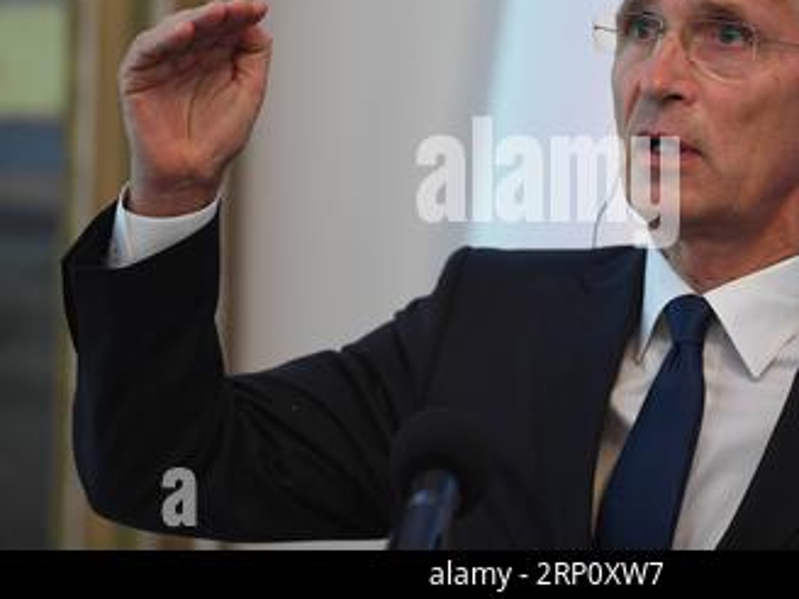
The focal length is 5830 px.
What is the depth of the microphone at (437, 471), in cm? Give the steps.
Opposite edges: (442, 409), (435, 550)
True size parallel to the image plane ≈ 8.2 cm
Size in pixels = √((442 − 435)² + (550 − 409)²) = 141 px
Depth = focal length × true size / size in pixels = 5830 × 8.2 / 141 = 339.0 cm
